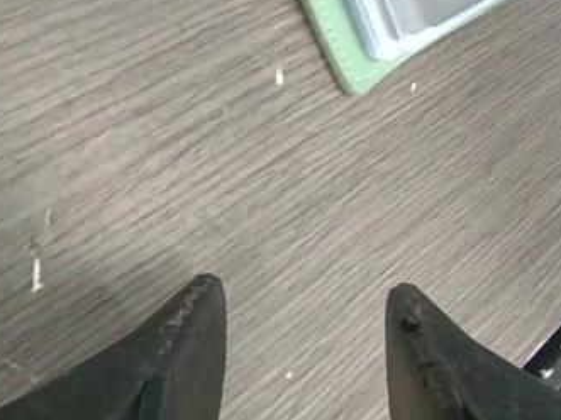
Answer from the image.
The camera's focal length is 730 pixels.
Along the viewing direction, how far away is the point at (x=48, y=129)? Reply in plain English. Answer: The point at (x=48, y=129) sits about 157 millimeters away.
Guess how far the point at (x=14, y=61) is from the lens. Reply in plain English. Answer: 153 millimeters from the camera.
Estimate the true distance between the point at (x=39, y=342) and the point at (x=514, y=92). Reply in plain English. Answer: approx 175 millimeters
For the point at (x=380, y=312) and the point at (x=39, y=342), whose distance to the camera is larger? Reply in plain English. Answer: That would be the point at (x=380, y=312).
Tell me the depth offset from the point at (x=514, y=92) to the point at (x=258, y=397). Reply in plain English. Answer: -61 millimeters.
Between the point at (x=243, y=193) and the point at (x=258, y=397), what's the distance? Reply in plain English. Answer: That's roughly 52 millimeters.
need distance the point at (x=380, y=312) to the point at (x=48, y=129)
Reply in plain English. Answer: Just about 106 millimeters.
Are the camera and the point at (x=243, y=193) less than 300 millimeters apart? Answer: Yep.
